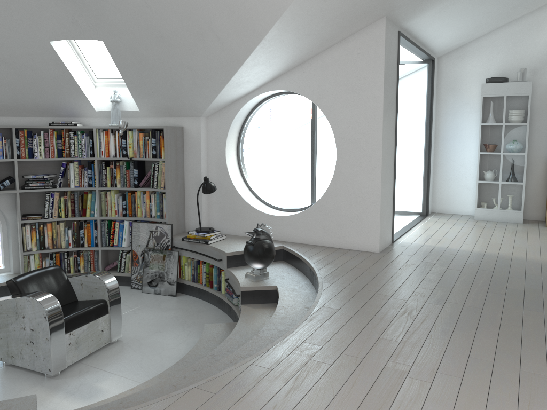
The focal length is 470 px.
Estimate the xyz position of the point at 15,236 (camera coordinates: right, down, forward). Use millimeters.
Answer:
(-3296, 581, 6055)

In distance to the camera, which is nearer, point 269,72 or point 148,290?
point 269,72

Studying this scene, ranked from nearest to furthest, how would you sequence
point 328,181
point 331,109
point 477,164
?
point 331,109 < point 477,164 < point 328,181

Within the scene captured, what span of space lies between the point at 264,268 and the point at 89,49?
656 inches

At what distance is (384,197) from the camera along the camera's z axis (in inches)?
203

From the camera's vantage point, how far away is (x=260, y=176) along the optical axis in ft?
86.0

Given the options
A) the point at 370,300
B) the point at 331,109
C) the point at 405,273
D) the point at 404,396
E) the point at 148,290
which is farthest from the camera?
the point at 148,290

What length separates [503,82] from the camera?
6721mm

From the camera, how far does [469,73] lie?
23.7 ft

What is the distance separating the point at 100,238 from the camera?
6.06 metres

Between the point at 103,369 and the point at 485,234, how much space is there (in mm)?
4721

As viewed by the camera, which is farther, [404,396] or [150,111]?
[150,111]

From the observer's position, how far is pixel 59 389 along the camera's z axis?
365 centimetres

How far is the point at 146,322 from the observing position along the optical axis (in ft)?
16.2

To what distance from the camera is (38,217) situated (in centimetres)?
586

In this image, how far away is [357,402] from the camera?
226 cm

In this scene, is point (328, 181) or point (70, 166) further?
point (328, 181)

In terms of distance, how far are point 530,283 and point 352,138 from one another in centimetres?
217

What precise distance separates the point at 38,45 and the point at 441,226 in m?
5.42

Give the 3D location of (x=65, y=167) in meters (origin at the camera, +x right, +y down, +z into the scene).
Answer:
(-2.61, -0.29, 5.93)

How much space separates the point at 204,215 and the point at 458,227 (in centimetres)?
343

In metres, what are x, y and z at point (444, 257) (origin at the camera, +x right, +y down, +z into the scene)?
(1.77, 0.69, 4.89)

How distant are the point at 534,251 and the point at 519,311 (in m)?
2.07
